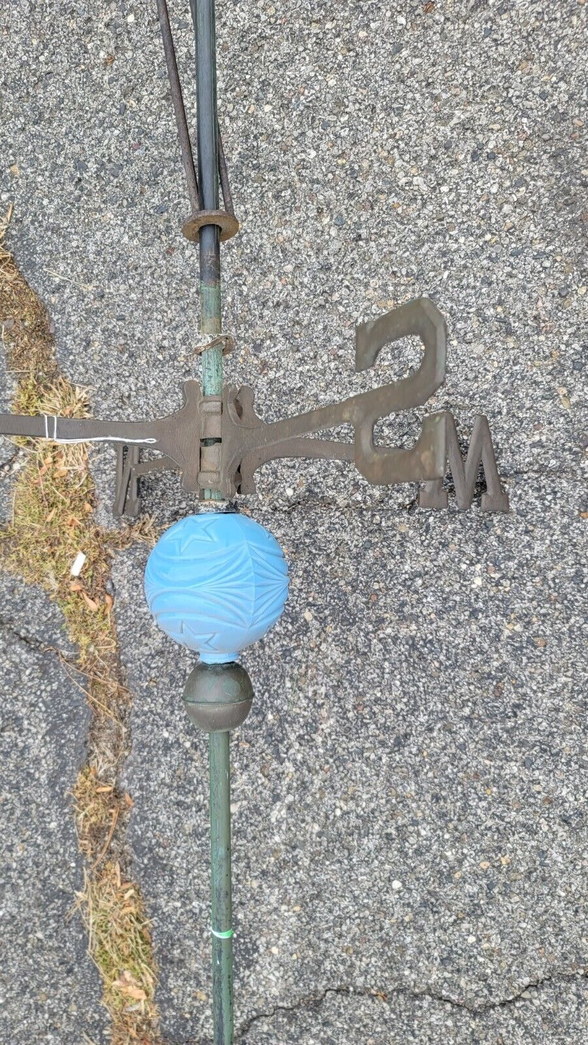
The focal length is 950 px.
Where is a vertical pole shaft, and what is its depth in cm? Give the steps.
Location: (212, 388)
Edges: (205, 0), (220, 1039)
Size in the image = sqrt((220 - 205)**2 + (1039 - 0)**2) = 1039 px
Actual size ~ 81.0 cm
Depth = focal length * actual size / size in the image = 950 * 81.0 / 1039 = 74.1 cm
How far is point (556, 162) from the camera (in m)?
0.910
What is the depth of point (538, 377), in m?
0.903
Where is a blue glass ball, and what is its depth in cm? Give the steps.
Location: (215, 583)
Edges: (205, 663), (226, 513)
Size in the image = sqrt((226 - 205)**2 + (663 - 513)**2) = 151 px
Actual size ~ 11.5 cm
Depth = focal length * actual size / size in the image = 950 * 11.5 / 151 = 72.4 cm
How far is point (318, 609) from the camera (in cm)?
94.2
